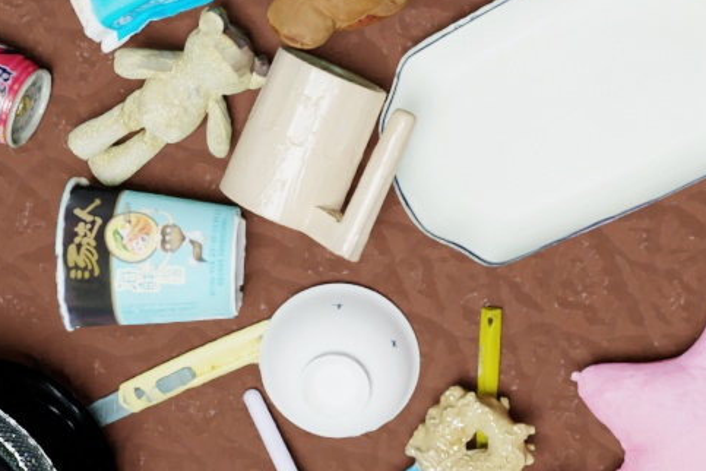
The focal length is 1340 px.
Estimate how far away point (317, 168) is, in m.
0.857
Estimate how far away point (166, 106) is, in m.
0.901
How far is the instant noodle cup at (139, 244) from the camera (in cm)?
94.5
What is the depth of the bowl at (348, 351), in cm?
95.7
